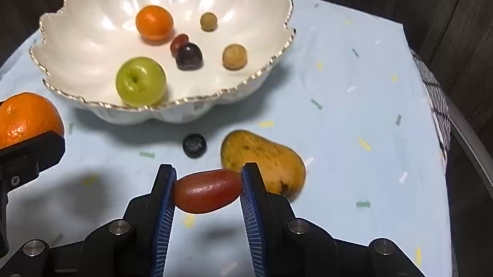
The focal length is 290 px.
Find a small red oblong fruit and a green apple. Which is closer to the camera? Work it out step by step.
Small red oblong fruit: at (207, 190), depth ≈ 10.9 cm
Green apple: at (140, 81), depth ≈ 25.0 cm
Compare the depths: 10.9 < 25.0
Closer: small red oblong fruit
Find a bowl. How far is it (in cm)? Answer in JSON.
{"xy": [81, 40], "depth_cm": 33.5}
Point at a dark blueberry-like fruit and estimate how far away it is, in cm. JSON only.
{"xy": [194, 144], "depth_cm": 24.5}
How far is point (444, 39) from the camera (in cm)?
31.8
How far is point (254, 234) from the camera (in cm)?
8.3
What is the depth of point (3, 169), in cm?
9.6
